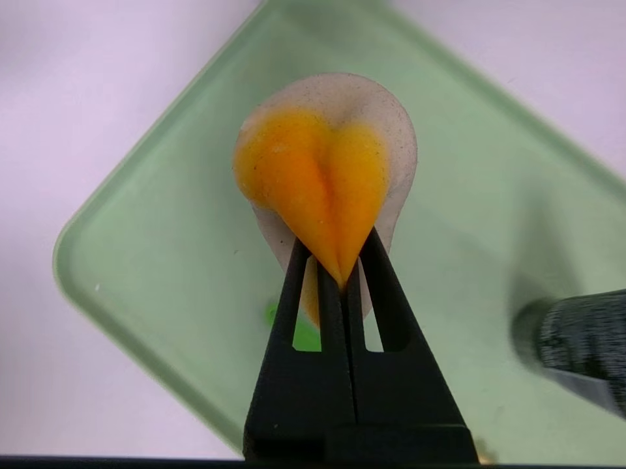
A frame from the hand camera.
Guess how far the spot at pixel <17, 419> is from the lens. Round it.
It's 0.25m away.
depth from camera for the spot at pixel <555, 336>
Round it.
About 0.22m from the camera.
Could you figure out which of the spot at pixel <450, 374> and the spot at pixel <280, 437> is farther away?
The spot at pixel <450, 374>, by depth.
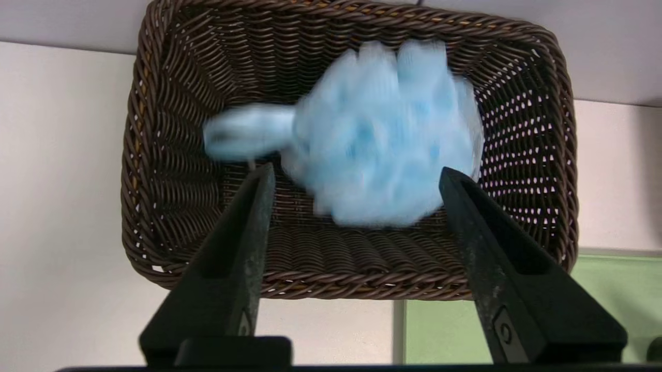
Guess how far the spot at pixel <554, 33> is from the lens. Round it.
It's 0.27m away.
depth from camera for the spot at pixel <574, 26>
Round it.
About 0.26m from the camera.
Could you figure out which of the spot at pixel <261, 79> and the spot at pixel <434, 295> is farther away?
The spot at pixel <261, 79>, by depth.
